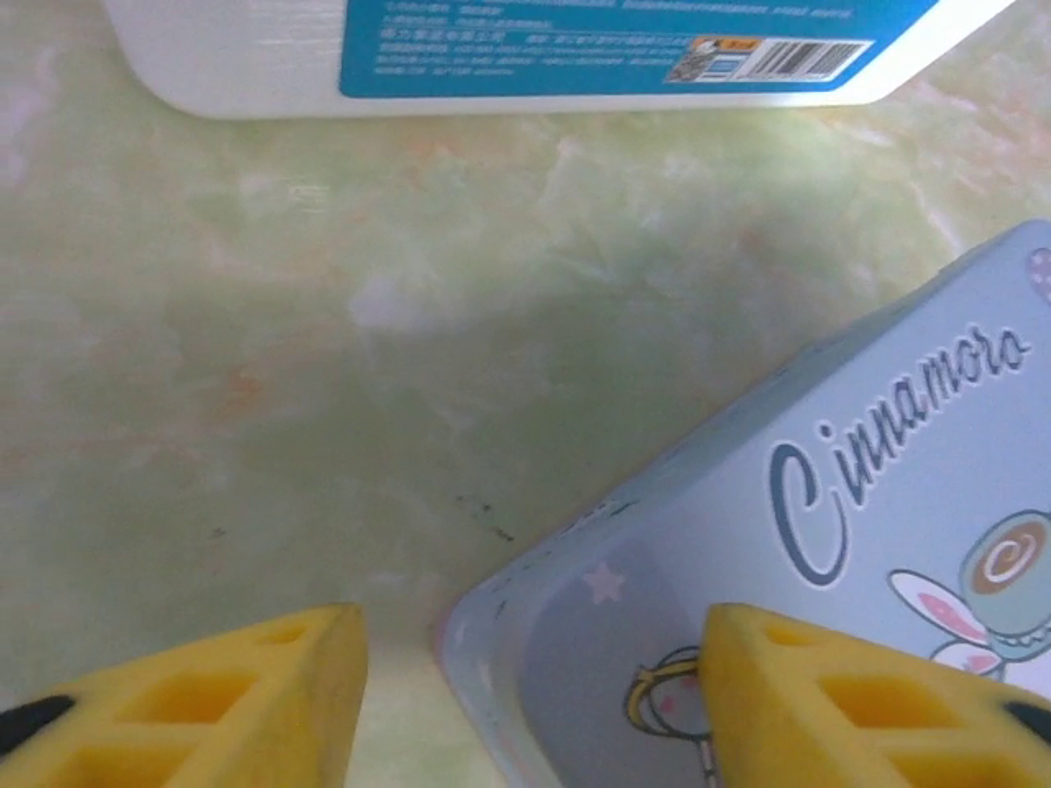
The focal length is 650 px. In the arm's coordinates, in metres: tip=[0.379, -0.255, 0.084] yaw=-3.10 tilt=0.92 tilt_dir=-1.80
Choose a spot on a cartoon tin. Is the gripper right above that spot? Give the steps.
Cartoon tin: at (789, 542)
Going straight down, the gripper lands at: (532, 595)
Gap right in the image ~ 0.040 m
Gap up in the image ~ 0.009 m
Image right, in the arm's axes = (cos(yaw), sin(yaw)) = (cos(-3.10), sin(-3.10)) = (-0.999, -0.042)
Image up, in the arm's axes = (-sin(yaw), cos(yaw)) = (0.042, -0.999)
Move = gap right * image right + gap up * image up = 0.040 * (-0.999, -0.042) + 0.009 * (0.042, -0.999) = (-0.040, -0.011) m
New position = tip + move = (0.379, -0.255) + (-0.040, -0.011) = (0.339, -0.266) m
Length of the move = sqrt((-0.040)**2 + (-0.011)**2) = 0.041 m
Lined up (within 0.02 m)? 0.041 >= 0.02, so no
